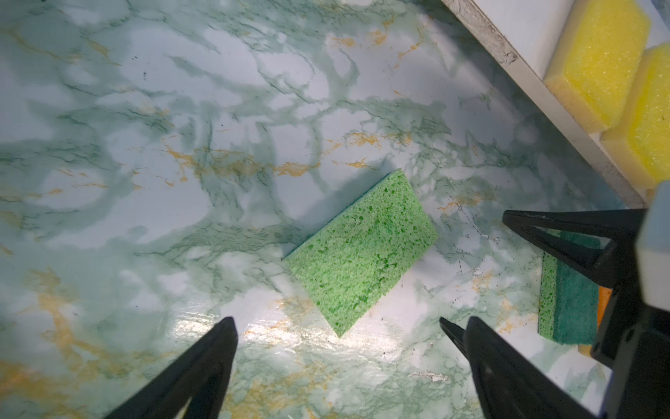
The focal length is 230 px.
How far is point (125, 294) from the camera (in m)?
0.15
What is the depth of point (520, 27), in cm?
18.9
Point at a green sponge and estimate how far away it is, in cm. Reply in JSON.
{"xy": [352, 261], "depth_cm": 18.3}
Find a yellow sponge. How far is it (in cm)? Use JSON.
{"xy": [592, 68], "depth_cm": 18.3}
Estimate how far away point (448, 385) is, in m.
0.23
